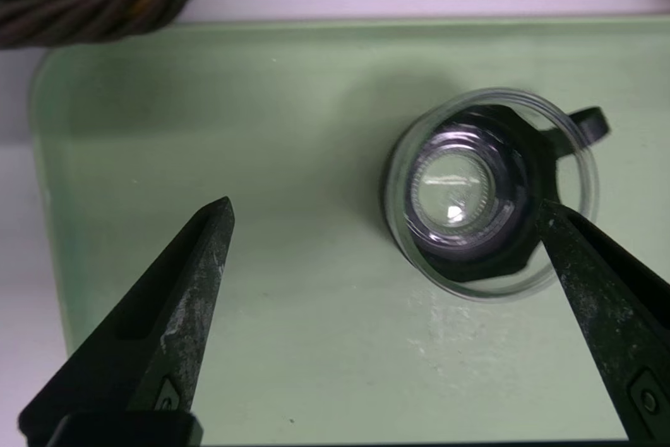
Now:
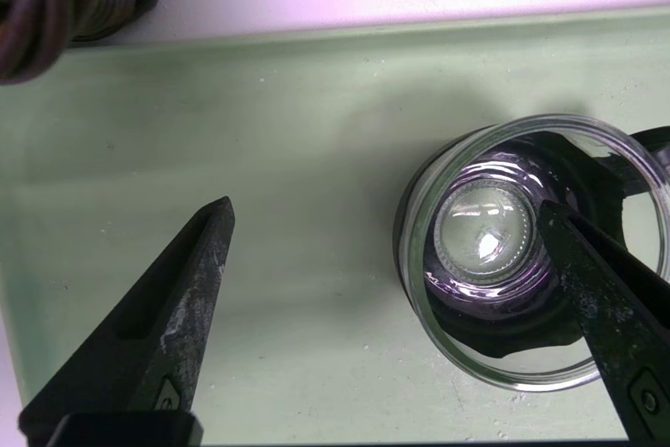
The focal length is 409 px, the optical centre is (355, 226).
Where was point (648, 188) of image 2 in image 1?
[573, 150]
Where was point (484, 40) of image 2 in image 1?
[454, 36]
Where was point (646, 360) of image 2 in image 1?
on the gripper
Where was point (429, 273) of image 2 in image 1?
[407, 222]
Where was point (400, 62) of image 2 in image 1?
[387, 51]
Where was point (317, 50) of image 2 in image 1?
[320, 38]
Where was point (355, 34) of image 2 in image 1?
[351, 27]
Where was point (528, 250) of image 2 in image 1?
[487, 206]
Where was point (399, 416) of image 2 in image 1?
[380, 347]
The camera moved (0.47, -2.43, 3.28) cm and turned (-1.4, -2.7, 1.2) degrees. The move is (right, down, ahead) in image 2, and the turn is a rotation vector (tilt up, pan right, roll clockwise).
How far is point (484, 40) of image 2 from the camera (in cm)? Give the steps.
Match in image 1: (454, 36)
Lens distortion: small
Corrected for the turn = (454, 36) rotated by (1.4, 2.7, -1.2) degrees = (472, 19)
Parallax in y = 19 − 40 = -21 px
Pixels from centre = 19 − 226 = -207 px
Depth = (focal length × move down − pixels from centre × move ahead) / parallax = (409 × (-2.43) − (-207) × 3.28) / (-21) = (-993.87 − (-678.96)) / (-21) = -314.91 / (-21) = 15.0 cm
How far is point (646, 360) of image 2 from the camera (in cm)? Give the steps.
Match in image 1: it moves with the camera, so can't triangulate
Depth by eye ≈ 7.6 cm
